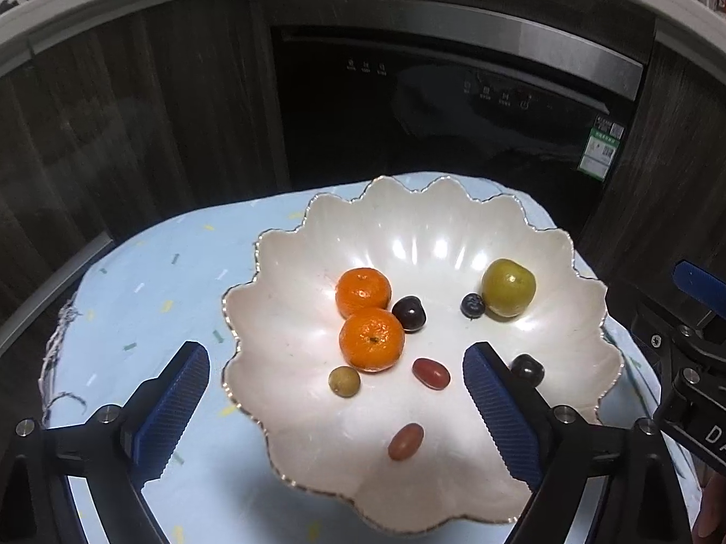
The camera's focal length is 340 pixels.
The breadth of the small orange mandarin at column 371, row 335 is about 1.8 inches.
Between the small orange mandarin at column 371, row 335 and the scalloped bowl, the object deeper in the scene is the scalloped bowl.
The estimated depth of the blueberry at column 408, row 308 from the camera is 10.0 inches.
